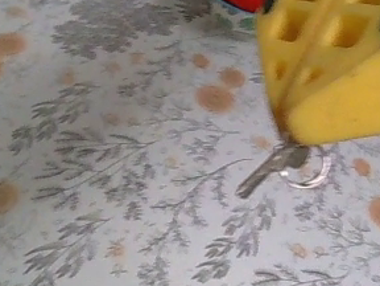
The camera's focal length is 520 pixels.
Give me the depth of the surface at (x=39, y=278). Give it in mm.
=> Close to 373 mm.
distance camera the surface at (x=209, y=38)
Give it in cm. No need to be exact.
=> Close to 58 cm.
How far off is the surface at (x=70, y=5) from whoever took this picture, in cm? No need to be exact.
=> Roughly 57 cm.
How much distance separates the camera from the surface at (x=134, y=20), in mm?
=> Somewhere near 577 mm.
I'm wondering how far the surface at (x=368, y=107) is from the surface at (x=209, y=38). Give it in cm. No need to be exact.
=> Best guess: 46 cm.
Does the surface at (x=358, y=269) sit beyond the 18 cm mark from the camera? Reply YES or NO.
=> YES
